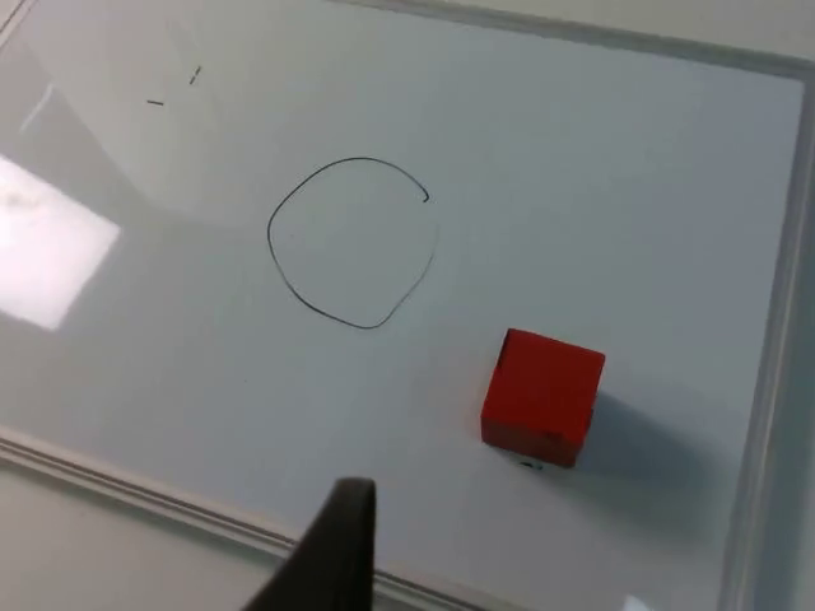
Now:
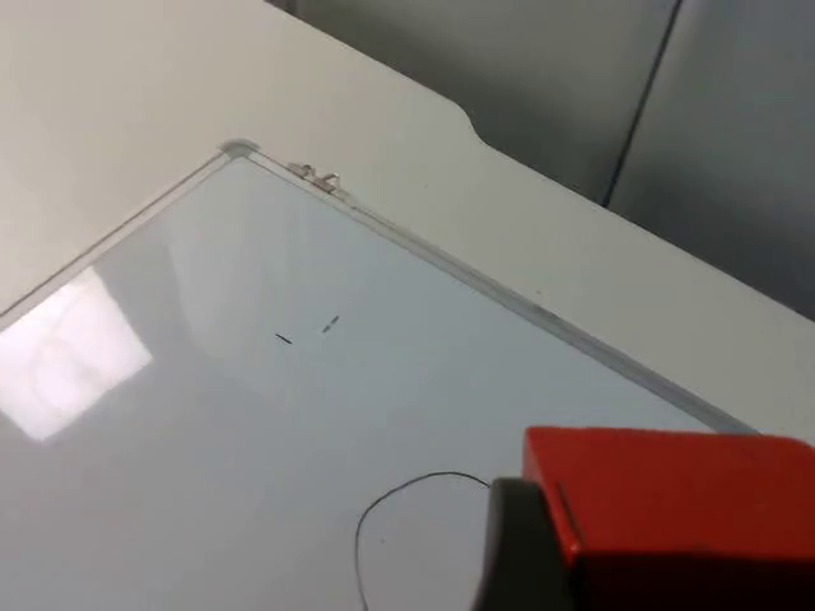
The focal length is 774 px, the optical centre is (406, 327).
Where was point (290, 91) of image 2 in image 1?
out of view
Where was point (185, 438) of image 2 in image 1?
[94, 214]
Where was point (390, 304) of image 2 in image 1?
[245, 35]
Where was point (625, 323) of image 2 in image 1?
out of view
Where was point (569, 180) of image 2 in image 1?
out of view
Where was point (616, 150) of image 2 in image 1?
out of view
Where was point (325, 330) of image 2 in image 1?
[192, 81]
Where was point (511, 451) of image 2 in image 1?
[393, 124]
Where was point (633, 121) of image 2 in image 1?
out of view
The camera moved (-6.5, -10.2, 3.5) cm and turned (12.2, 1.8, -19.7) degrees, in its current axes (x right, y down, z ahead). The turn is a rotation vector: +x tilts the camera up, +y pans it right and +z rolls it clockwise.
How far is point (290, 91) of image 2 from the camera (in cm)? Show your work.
Match in image 1: out of view, so can't triangulate
Depth by eye ≈ 71.3 cm
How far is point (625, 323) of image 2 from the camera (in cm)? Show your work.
Match in image 1: out of view, so can't triangulate
Depth by eye ≈ 58.2 cm
